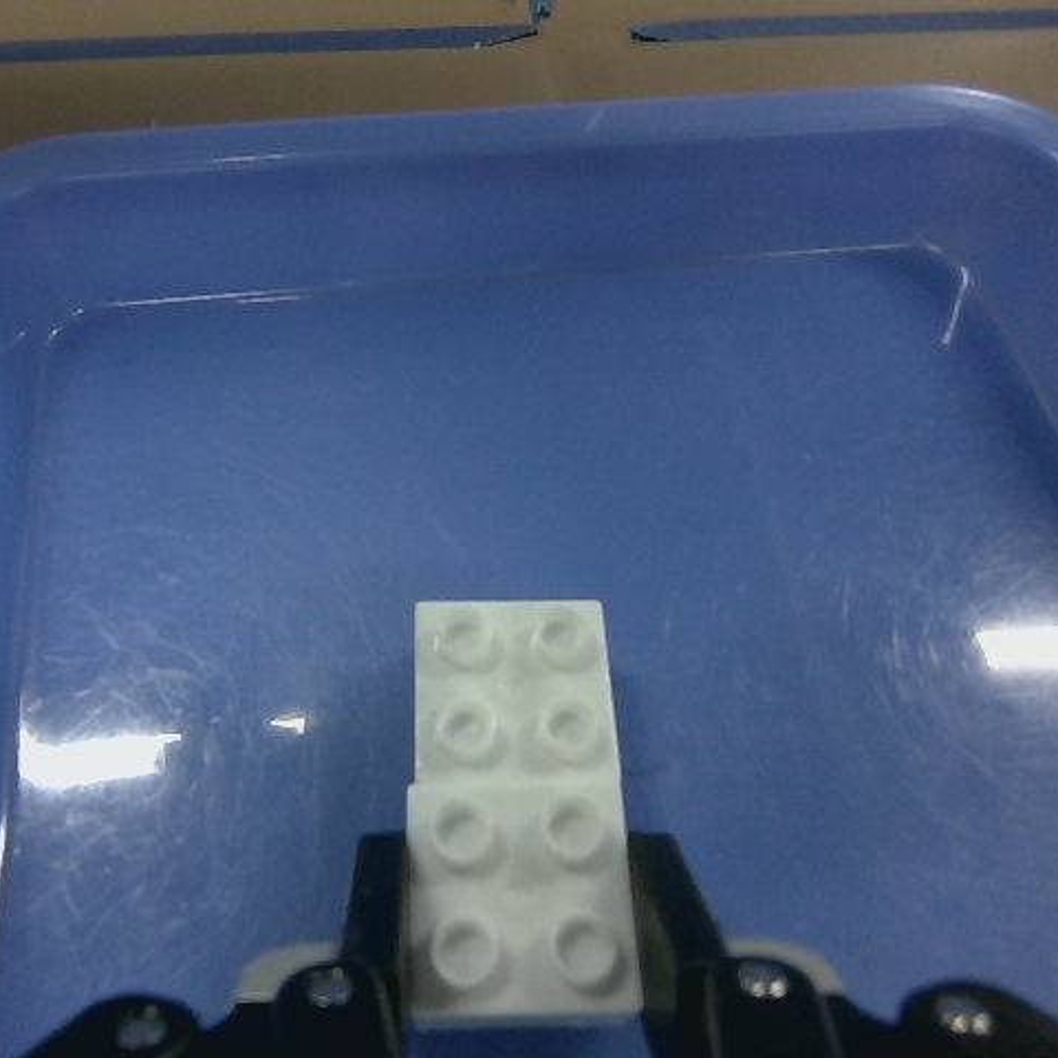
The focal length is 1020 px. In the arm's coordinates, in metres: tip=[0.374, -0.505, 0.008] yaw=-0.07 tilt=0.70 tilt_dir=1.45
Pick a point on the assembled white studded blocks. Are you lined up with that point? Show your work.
Assembled white studded blocks: at (510, 706)
Spot straight below the gripper: (518, 905)
Gap right in the image ≈ -0.001 m
Gap up in the image ≈ 0.028 m
Image right, in the arm's axes = (cos(yaw), sin(yaw)) = (cos(-0.07), sin(-0.07)) = (0.998, -0.070)
Image up, in the arm's axes = (-sin(yaw), cos(yaw)) = (0.070, 0.998)
Move = gap right × image right + gap up × image up = -0.001 × (0.998, -0.070) + 0.028 × (0.070, 0.998) = (0.001, 0.028) m
Target = tip + move = (0.374, -0.505) + (0.001, 0.028) = (0.375, -0.477) m
Distance to move = √(0.001² + 0.028²) = 0.028 m
Lined up (within 0.02 m)? 0.028 ≥ 0.02, so no
